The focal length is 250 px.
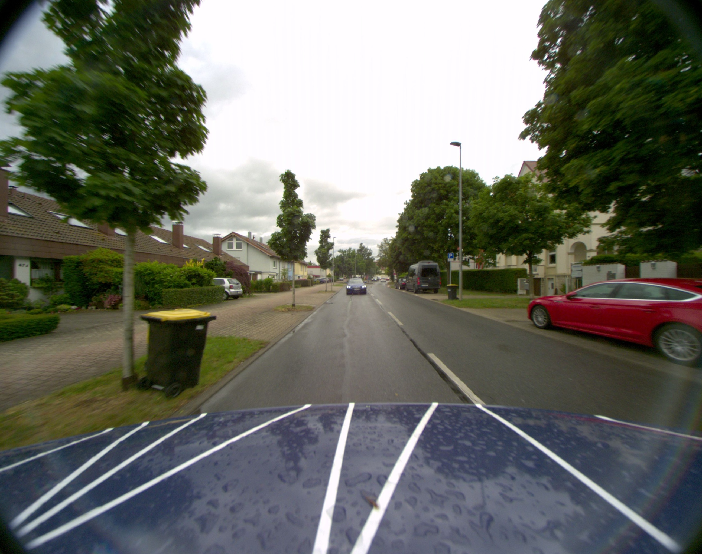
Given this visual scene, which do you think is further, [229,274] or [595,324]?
[229,274]

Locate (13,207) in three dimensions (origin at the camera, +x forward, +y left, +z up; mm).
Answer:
(11741, 16150, 3443)

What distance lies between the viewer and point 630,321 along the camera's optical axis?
455 centimetres

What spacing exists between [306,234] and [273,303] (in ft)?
17.6

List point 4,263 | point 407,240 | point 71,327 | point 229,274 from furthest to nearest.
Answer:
point 407,240 → point 229,274 → point 4,263 → point 71,327

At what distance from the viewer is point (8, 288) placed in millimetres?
9086

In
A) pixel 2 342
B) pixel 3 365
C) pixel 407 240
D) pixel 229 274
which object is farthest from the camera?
pixel 407 240

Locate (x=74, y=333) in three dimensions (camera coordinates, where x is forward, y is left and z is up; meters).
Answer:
(6.80, 7.66, -1.48)

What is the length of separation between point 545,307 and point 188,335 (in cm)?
793

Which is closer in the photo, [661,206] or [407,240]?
[661,206]

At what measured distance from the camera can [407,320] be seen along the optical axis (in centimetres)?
934

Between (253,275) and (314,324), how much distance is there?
87.4 feet

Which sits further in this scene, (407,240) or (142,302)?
(407,240)

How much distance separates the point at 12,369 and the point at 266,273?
3204 centimetres

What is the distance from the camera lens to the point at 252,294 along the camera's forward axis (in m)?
19.9

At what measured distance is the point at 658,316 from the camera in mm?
4144

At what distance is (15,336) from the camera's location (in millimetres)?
5531

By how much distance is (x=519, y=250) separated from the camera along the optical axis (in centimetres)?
1166

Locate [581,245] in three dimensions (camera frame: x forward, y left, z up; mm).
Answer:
(24006, -22346, 3323)

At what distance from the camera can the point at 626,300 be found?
4.86 metres

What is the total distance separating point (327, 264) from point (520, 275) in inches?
678

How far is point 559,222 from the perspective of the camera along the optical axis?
10681mm

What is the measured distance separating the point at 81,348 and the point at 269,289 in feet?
62.6
